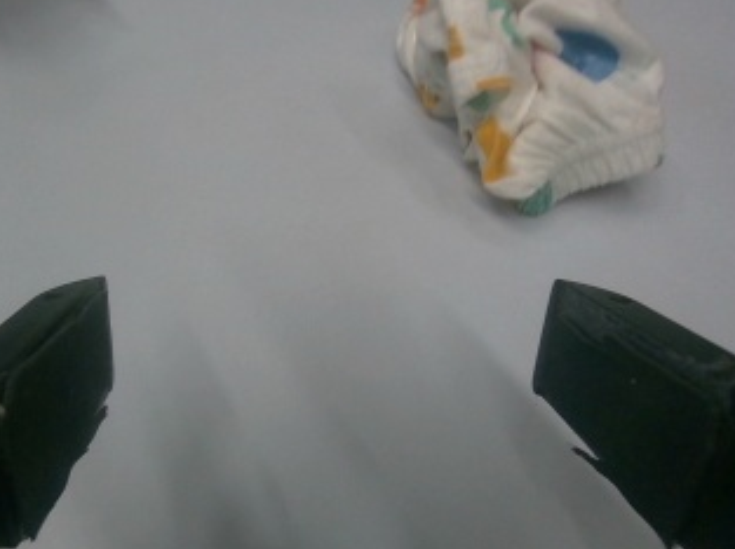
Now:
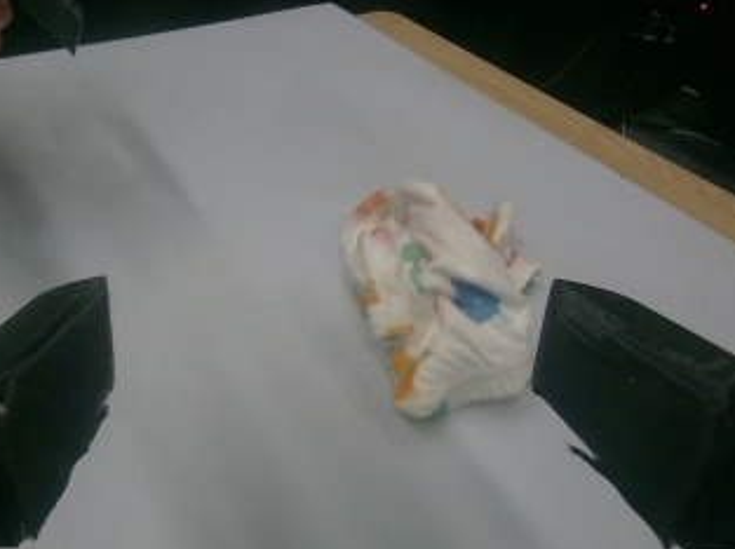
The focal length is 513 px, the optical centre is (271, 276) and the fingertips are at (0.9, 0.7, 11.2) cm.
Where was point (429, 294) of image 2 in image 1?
[527, 50]
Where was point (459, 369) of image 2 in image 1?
[569, 140]
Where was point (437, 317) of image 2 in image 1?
[537, 83]
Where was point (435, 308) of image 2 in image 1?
[533, 71]
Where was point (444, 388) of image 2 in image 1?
[550, 164]
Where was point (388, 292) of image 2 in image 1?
[476, 38]
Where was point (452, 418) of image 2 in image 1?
[555, 212]
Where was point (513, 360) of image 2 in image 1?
[642, 124]
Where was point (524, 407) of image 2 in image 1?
[651, 193]
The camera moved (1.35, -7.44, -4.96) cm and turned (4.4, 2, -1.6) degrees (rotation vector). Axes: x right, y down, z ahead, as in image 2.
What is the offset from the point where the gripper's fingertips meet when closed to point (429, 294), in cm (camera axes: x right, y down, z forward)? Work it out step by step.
In image 1: (527, 50)
Lens distortion: small
With the camera's turn undone = (527, 50) rotated by (-4.4, -2, 1.6) degrees = (503, 105)
Shift in y = 105 − 294 = -189 px
Pixels from centre = 105 − 276 = -171 px
Depth = (focal length × move down − pixels from centre × move ahead) / shift = (513 × (-7.44) − (-171) × (-4.96)) / (-189) = (-3816.72 − 848.16) / (-189) = -4664.88 / (-189) = 24.7 cm
Right of the camera = (x − centre x) × depth / focal length = (429 − 271) × 24.7 / 513 = 7.6 cm
Down from the camera = (y − centre y) × depth / focal length = (294 − 276) × 24.7 / 513 = 0.9 cm
Offset = (right, down, depth) − fingertips = (7.6, 0.9, 24.7) − (0.9, 0.7, 11.2) = (6.7, 0.2, 13.5) cm
Between the fingers? no
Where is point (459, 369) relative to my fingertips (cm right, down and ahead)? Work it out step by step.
In image 1: (569, 140)
Lens distortion: small
With the camera's turn undone = (569, 140) rotated by (-4.4, -2, 1.6) degrees = (544, 191)
Shift in y = 191 − 369 = -178 px
Pixels from centre = 191 − 276 = -85 px
Depth = (focal length × move down − pixels from centre × move ahead) / shift = (513 × (-7.44) − (-85) × (-4.96)) / (-178) = (-3816.72 − 421.6) / (-178) = -4238.32 / (-178) = 23.8 cm
Right of the camera = (x − centre x) × depth / focal length = (459 − 271) × 23.8 / 513 = 8.7 cm
Down from the camera = (y − centre y) × depth / focal length = (369 − 276) × 23.8 / 513 = 4.3 cm
Offset = (right, down, depth) − fingertips = (8.7, 4.3, 23.8) − (0.9, 0.7, 11.2) = (7.8, 3.6, 12.6) cm
Between the fingers? no
